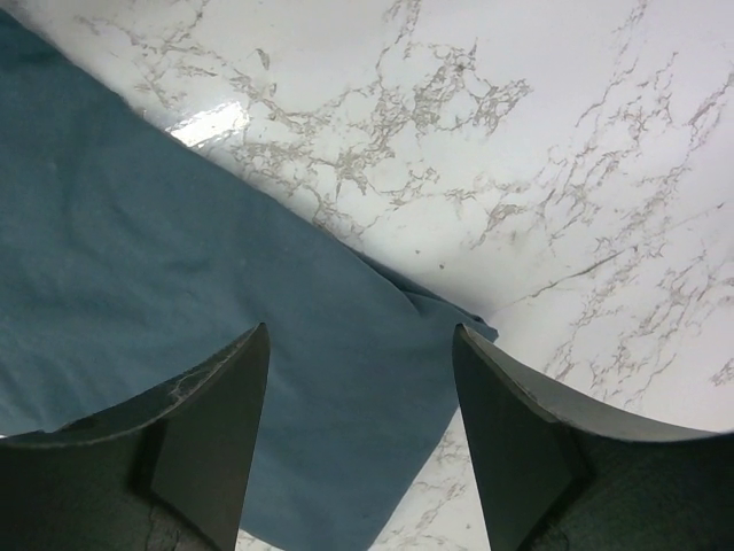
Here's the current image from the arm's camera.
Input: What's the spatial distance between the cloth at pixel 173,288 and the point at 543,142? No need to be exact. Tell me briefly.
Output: Roughly 0.29 m in a straight line.
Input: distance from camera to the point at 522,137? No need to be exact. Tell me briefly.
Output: About 0.34 m.
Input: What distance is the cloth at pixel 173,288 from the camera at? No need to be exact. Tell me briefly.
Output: Close to 0.30 m.
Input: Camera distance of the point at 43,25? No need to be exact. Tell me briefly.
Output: 0.28 m, roughly.
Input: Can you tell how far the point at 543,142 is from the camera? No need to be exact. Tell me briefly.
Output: 0.34 m or so.
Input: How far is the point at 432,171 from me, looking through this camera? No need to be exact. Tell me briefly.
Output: Close to 0.33 m.
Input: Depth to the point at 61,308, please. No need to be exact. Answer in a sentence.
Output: It's about 0.30 m away.
